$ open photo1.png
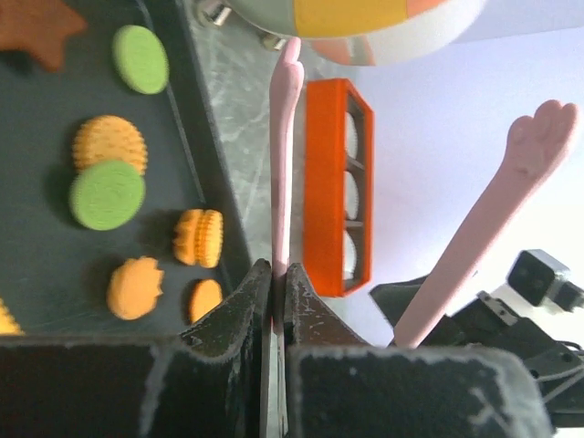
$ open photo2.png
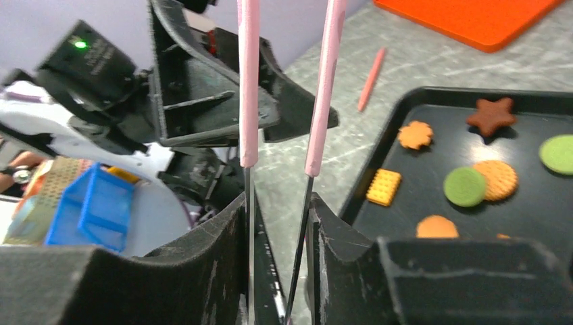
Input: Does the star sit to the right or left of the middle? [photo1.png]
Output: Left
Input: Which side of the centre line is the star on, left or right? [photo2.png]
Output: Right
